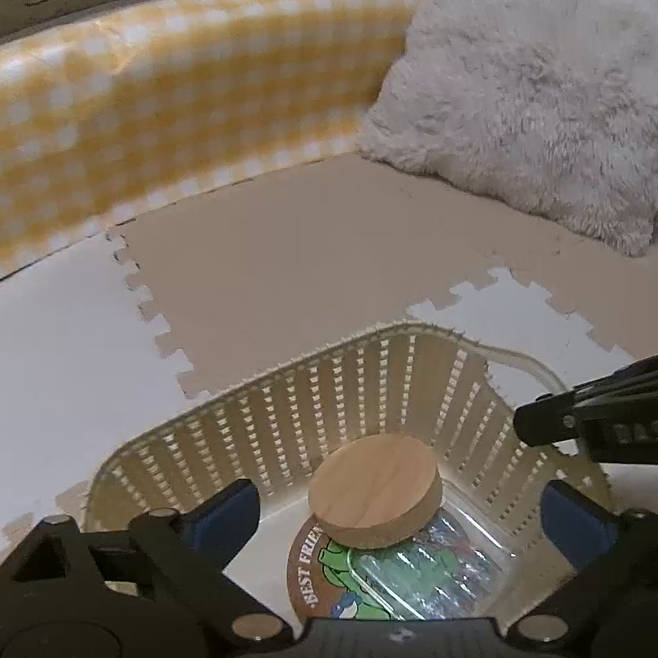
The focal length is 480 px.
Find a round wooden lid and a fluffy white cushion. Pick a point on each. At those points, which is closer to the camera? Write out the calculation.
Round wooden lid: pixel (376, 498), depth ≈ 22.7 cm
Fluffy white cushion: pixel (543, 76), depth ≈ 40.1 cm
Depths: 22.7 < 40.1
Answer: round wooden lid
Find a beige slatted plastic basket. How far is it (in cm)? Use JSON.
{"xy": [297, 412], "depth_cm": 22.8}
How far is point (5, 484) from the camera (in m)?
0.24
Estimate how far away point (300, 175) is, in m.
0.52
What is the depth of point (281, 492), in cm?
25.7
